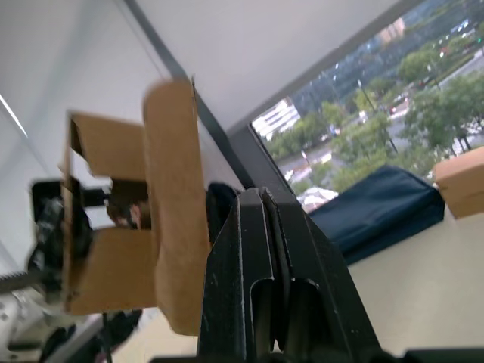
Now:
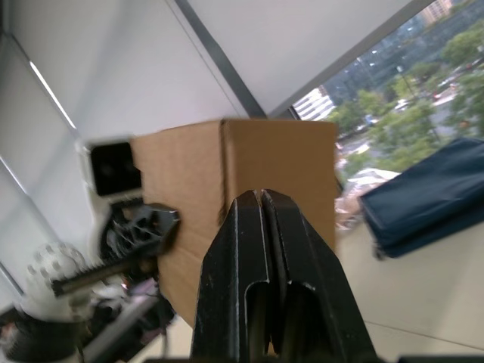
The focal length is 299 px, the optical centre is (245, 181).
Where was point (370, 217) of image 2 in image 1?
hidden
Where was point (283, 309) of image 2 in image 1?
on the gripper
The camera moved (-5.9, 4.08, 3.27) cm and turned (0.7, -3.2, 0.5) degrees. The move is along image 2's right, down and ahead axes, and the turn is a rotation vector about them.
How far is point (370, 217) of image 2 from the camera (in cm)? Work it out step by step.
Match in image 1: hidden, so can't triangulate
Estimated depth: about 49.0 cm
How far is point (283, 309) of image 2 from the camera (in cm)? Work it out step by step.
Match in image 1: it moves with the camera, so can't triangulate
Estimated depth: about 6.2 cm
